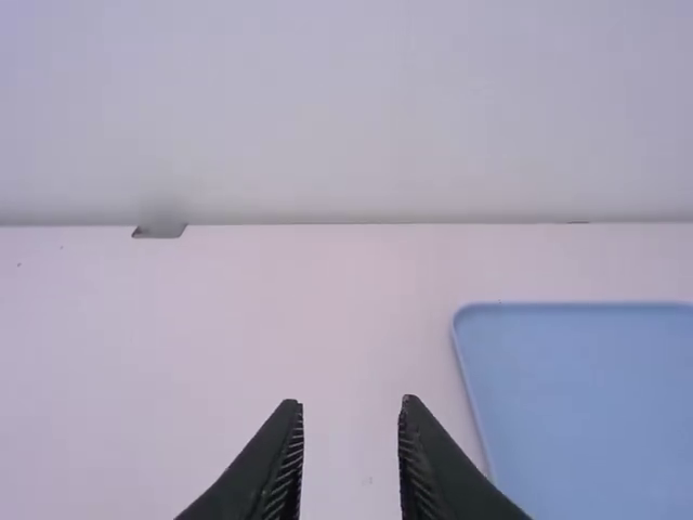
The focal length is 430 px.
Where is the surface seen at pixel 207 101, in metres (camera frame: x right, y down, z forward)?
(-0.167, -0.194, 0.501)

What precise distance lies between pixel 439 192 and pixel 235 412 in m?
0.382

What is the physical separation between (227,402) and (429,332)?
19.4cm

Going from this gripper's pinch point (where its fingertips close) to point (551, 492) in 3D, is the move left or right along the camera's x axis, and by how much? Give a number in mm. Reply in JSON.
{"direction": "right", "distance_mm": 137}

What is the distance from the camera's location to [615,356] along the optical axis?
1.245ft

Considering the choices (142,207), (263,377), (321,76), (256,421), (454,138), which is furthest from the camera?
(142,207)

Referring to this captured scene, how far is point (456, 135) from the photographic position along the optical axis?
52.6cm

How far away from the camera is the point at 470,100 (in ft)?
1.640

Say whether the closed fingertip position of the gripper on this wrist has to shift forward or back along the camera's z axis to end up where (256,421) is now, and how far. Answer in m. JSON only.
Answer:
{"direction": "forward", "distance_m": 0.237}

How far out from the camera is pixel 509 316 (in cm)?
42.0

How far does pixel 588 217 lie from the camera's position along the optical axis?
1.946ft

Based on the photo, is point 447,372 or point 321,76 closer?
point 447,372

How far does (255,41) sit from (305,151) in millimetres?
135

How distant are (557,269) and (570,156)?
0.158 meters

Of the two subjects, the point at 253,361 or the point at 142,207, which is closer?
the point at 253,361

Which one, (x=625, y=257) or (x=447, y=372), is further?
(x=625, y=257)

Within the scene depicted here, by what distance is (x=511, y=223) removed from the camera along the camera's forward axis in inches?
23.62

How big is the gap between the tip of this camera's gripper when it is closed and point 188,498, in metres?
0.251

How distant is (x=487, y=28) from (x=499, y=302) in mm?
294

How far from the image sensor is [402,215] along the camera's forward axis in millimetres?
592

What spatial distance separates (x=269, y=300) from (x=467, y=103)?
0.326m

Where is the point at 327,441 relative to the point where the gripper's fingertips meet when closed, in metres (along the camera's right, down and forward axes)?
(-0.016, 0.098, 0.225)

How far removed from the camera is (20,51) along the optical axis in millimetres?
469

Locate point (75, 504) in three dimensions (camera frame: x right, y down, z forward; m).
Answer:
(-0.183, 0.160, 0.282)

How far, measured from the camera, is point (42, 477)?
0.296 meters

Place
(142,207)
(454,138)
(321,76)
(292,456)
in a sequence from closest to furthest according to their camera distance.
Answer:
(292,456)
(321,76)
(454,138)
(142,207)

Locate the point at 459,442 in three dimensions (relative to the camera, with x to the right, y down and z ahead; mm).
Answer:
(84, 133, 317)
